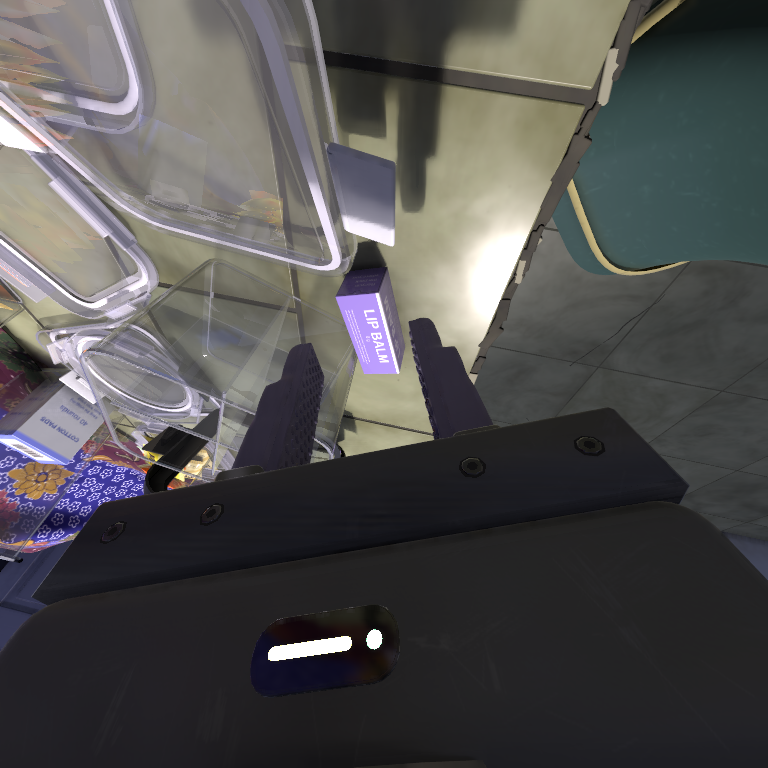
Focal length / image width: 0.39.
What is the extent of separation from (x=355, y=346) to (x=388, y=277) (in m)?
0.048

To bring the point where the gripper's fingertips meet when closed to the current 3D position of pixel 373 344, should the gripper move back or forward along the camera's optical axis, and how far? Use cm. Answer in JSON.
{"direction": "forward", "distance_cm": 5.6}

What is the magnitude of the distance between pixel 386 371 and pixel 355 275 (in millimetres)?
66

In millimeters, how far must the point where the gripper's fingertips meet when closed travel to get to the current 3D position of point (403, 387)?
129

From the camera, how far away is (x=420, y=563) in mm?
47

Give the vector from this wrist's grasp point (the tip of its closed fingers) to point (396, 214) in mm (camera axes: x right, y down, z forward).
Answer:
(16, -74, 21)

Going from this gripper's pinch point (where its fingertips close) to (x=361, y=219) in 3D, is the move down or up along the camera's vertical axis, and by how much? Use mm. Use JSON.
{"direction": "up", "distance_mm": 49}

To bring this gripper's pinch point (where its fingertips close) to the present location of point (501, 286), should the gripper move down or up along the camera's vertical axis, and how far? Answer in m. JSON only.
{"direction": "up", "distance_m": 0.042}

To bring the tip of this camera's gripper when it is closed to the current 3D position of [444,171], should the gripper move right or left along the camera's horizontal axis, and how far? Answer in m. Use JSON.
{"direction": "right", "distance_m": 0.038}

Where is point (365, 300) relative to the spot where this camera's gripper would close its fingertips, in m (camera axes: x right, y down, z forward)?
(-0.001, -0.031, 0.032)

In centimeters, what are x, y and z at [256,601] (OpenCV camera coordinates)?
(-1.9, 3.2, 4.7)

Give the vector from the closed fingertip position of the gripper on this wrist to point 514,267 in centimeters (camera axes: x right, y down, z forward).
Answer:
(8.2, -4.9, 3.1)

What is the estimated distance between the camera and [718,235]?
420 mm

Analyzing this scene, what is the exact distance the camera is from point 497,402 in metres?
1.319

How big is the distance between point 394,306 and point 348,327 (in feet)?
0.112

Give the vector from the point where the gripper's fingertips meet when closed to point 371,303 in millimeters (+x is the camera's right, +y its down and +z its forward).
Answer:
(2, -30, 33)

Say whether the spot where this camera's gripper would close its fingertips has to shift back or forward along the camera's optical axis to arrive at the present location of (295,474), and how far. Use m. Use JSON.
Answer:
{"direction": "back", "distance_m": 0.085}

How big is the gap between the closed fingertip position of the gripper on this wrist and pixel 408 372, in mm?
114

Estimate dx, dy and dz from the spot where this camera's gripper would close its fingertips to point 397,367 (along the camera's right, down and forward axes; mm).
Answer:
(18, 5, 68)

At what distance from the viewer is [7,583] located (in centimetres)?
135.3
